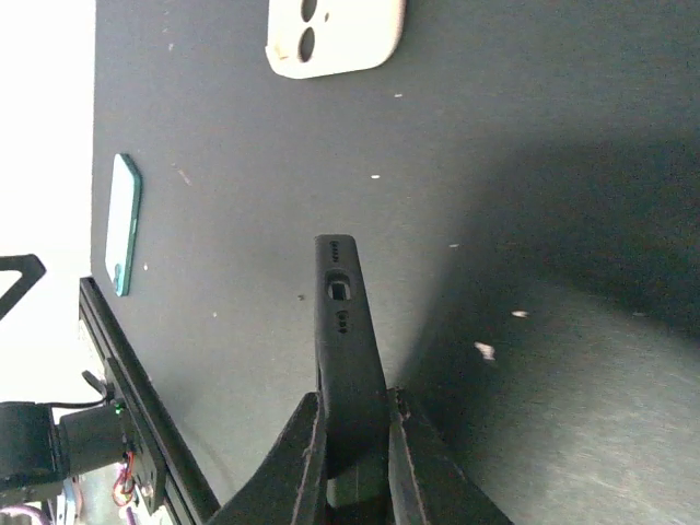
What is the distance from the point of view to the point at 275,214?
234 millimetres

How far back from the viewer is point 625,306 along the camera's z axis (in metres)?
0.110

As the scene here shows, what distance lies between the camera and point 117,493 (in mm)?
472

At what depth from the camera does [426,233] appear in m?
0.158

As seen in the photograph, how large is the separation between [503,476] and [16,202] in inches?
27.40

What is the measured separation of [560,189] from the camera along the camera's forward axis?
0.397ft

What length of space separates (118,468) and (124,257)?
26.9 centimetres

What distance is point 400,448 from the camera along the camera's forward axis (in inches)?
2.67

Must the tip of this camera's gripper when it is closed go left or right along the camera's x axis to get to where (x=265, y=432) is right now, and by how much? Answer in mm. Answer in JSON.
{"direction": "left", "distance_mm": 51}

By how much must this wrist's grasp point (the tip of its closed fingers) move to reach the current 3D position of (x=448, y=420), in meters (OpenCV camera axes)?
(0.035, 0.024, 0.059)

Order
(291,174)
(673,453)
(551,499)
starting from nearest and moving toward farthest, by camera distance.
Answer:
(673,453), (551,499), (291,174)

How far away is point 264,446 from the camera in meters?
0.260

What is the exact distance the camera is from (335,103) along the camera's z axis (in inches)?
7.57

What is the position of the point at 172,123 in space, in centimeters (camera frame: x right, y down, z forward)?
(-14.0, -11.4, 34.3)

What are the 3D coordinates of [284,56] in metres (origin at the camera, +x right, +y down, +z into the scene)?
(-0.030, -0.102, 0.209)

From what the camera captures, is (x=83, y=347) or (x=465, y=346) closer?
(x=465, y=346)

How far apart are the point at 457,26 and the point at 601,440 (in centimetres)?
13.5

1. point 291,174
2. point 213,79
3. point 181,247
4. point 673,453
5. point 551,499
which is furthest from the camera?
point 181,247

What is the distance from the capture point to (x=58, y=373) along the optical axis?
0.724 meters

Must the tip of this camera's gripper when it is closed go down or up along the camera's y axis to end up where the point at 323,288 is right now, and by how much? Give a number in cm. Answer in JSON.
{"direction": "up", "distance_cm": 2.7}

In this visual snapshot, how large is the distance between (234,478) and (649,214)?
293 millimetres

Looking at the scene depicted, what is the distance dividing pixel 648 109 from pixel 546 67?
0.031m

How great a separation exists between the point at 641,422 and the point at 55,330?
31.64 inches

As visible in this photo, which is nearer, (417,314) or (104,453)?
(417,314)

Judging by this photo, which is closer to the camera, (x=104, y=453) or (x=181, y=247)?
(x=181, y=247)

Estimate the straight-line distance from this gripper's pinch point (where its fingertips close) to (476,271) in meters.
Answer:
0.070

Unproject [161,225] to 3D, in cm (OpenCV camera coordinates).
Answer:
(-16.3, -3.4, 37.6)
